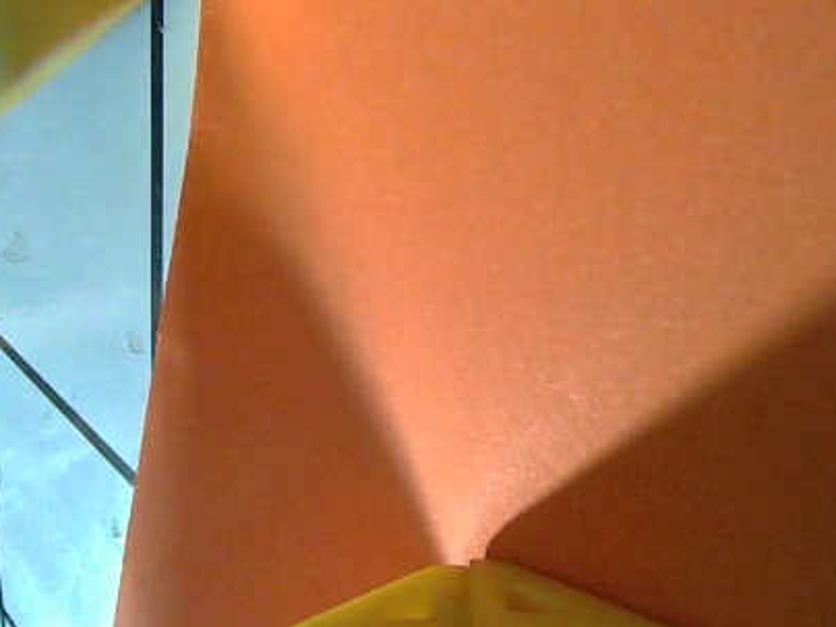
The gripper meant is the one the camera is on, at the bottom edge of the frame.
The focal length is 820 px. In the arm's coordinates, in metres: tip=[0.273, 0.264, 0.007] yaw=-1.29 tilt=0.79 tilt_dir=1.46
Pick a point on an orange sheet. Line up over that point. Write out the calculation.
Orange sheet: at (592, 102)
Where the gripper would land: (482, 601)
Error right in the image ≈ 0.016 m
Error up in the image ≈ 0.056 m
Image right, in the arm's axes = (cos(yaw), sin(yaw)) = (cos(-1.29), sin(-1.29)) = (0.277, -0.961)
Image up, in the arm's axes = (-sin(yaw), cos(yaw)) = (0.961, 0.277)
Move = error right × image right + error up × image up = 0.016 × (0.277, -0.961) + 0.056 × (0.961, 0.277) = (0.058, 0.000) m
New position = tip + move = (0.273, 0.264) + (0.058, 0.000) = (0.331, 0.264) m
Distance to move = √(0.058² + 0.000²) = 0.058 m
Lined up already (within 0.02 m)? 0.058 ≥ 0.02, so no
